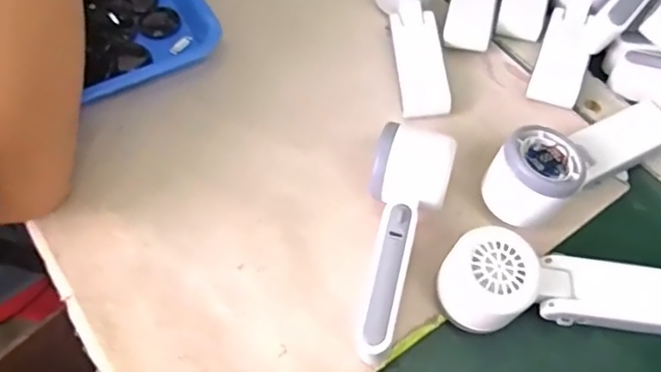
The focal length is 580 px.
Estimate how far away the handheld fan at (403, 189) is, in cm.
39.2
